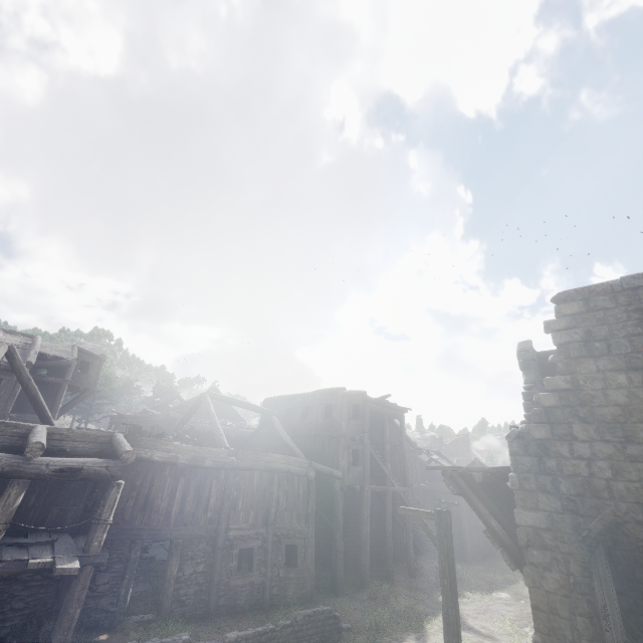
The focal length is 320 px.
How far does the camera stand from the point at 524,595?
1931 centimetres

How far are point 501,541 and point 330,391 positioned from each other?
13.9 metres

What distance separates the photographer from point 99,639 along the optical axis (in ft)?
31.1

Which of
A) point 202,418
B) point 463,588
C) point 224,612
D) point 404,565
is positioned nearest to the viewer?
point 224,612

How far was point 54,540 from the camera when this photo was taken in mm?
9039

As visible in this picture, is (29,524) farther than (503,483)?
No

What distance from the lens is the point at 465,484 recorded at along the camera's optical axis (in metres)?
9.74

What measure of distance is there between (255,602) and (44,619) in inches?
292

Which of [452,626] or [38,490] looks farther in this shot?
[38,490]

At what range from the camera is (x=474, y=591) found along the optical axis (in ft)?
62.7

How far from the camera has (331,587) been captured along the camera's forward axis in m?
16.5

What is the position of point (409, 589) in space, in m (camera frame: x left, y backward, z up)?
(-5.00, -18.30, -15.24)

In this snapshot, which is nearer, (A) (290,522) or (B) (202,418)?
(A) (290,522)

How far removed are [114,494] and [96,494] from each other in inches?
85.5

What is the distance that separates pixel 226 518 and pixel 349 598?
8.20m

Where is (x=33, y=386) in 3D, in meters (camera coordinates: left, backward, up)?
(13.27, -14.82, -2.99)

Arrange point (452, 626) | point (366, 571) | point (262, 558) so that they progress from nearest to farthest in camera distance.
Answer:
point (452, 626), point (262, 558), point (366, 571)

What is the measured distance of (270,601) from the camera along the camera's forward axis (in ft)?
44.7

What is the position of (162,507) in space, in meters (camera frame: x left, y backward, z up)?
(6.00, -12.11, -7.02)

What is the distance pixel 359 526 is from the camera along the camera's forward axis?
849 inches

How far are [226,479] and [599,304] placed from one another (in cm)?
1472

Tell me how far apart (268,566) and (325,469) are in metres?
5.02

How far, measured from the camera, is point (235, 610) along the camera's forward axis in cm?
1272
